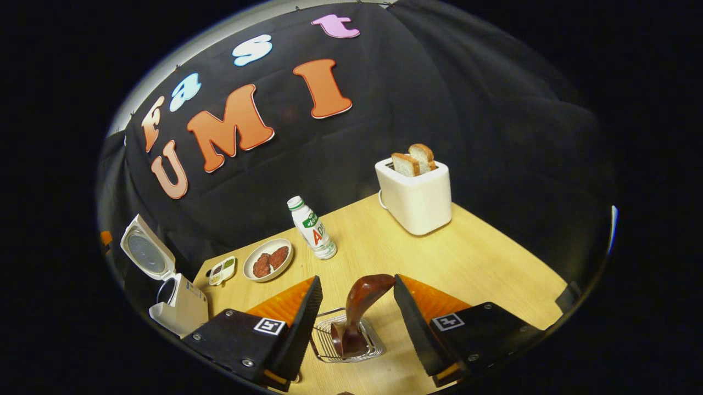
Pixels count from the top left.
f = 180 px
Tell me the distance between the camera and pixel [320, 225].

0.426 m

Distance of pixel [273, 92] from the lens?

0.500 m

Calculate the distance from pixel [486, 176] to pixel [249, 283].

1.040 m

Is pixel [399, 319] at a shallower depth than pixel [249, 283]?

yes

Work out how much farther pixel [390, 230] lies from the camera than pixel [409, 159] does.

0.123 m

Pixel [486, 176] is how far from the camera?

0.615 m

